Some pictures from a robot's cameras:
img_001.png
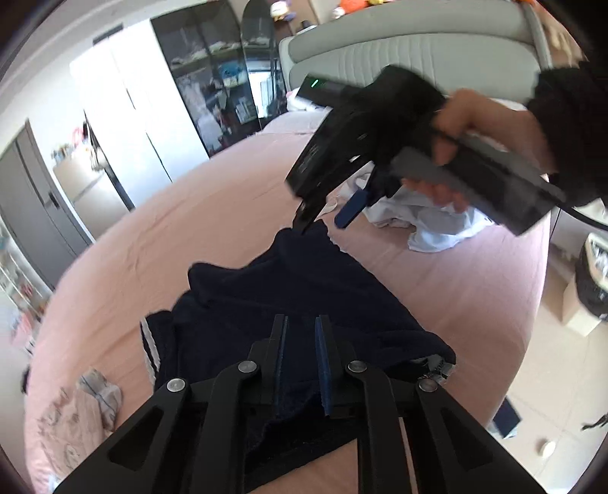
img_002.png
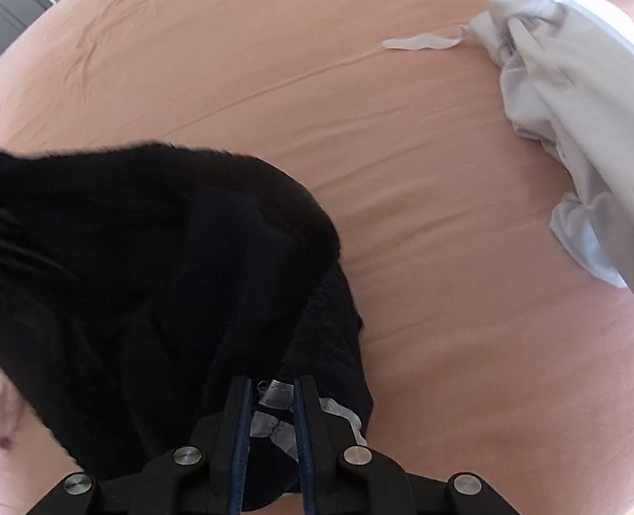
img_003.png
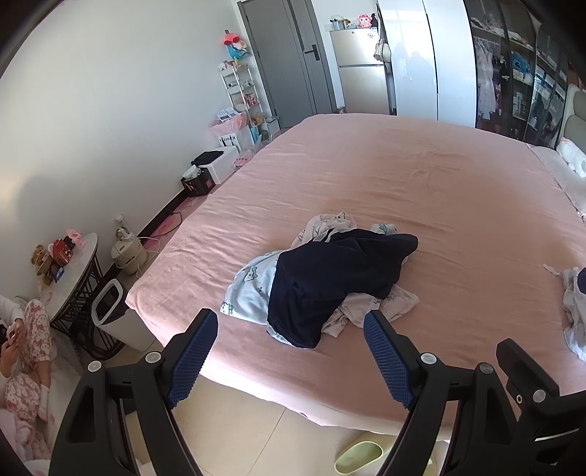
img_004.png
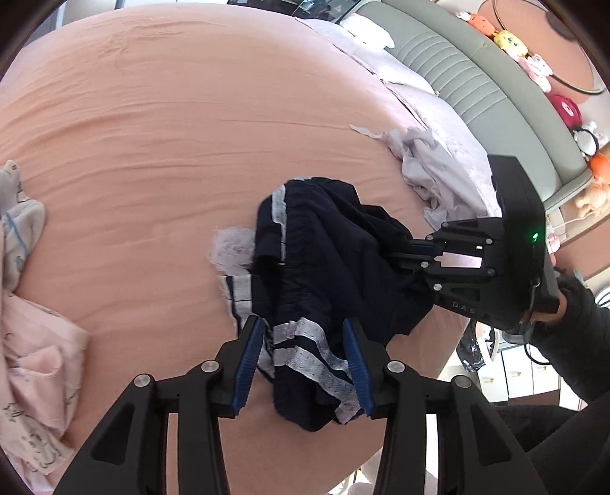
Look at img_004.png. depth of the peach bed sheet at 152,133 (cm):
17.2
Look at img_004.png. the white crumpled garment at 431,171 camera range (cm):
29.7
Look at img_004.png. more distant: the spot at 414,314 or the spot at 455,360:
spot at 455,360
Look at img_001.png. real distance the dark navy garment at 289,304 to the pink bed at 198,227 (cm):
39.4
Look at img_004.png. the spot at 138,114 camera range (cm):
17.1
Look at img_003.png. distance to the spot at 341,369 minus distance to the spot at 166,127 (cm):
-126.9
